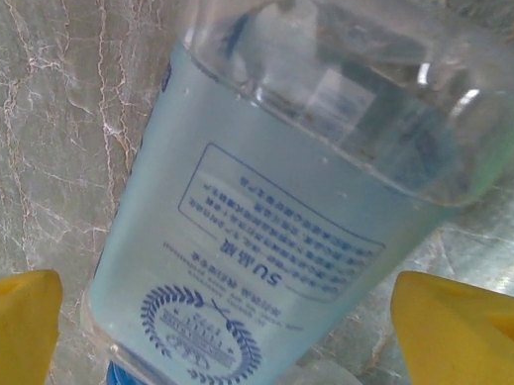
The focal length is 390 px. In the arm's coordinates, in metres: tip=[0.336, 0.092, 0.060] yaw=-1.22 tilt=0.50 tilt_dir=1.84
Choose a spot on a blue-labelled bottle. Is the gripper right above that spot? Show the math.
Blue-labelled bottle: at (332, 115)
Where the gripper would land: (228, 289)
Gap right in the image ≈ 0.022 m
Gap up in the image ≈ 0.051 m
Image right, in the arm's axes = (cos(yaw), sin(yaw)) = (cos(-1.22), sin(-1.22)) = (0.344, -0.939)
Image up, in the arm's axes = (-sin(yaw), cos(yaw)) = (0.939, 0.344)
Move = gap right × image right + gap up × image up = 0.022 × (0.344, -0.939) + 0.051 × (0.939, 0.344) = (0.055, -0.003) m
Goal = tip + move = (0.336, 0.092) + (0.055, -0.003) = (0.391, 0.089) m
Distance to move = √(0.055² + (-0.003)²) = 0.055 m
Lined up (within 0.02 m)? 0.055 ≥ 0.02, so no
